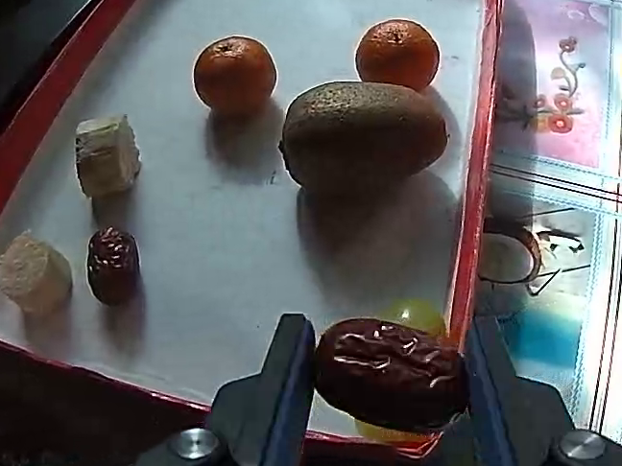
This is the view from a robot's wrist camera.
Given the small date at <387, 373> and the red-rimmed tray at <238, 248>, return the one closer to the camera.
the small date
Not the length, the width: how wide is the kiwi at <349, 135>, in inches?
1.5 in
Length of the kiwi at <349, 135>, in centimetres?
6.0 cm
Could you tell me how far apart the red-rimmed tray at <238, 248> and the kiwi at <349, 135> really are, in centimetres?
6.1 cm
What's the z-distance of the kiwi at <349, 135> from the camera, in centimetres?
20.4 cm
